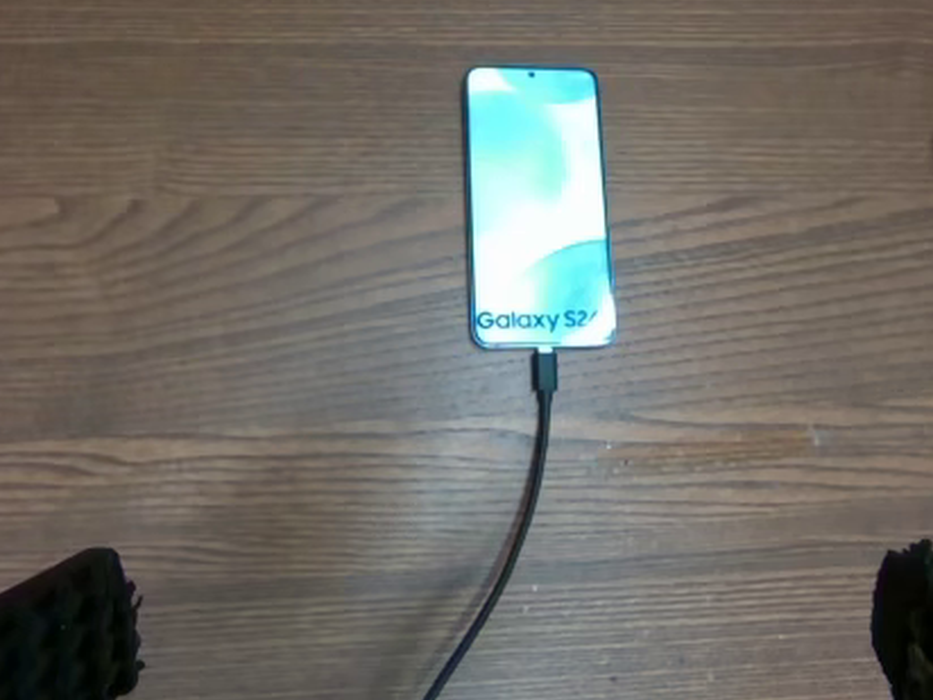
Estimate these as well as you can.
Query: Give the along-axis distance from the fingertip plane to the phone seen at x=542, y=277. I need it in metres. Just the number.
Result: 0.290
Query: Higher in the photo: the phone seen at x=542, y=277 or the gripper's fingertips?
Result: the phone seen at x=542, y=277
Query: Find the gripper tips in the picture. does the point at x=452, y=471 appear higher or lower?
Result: higher
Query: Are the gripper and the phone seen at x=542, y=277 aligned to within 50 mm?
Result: no
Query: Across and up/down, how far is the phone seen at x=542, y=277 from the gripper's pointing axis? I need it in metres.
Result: right: 0.027 and down: 0.073
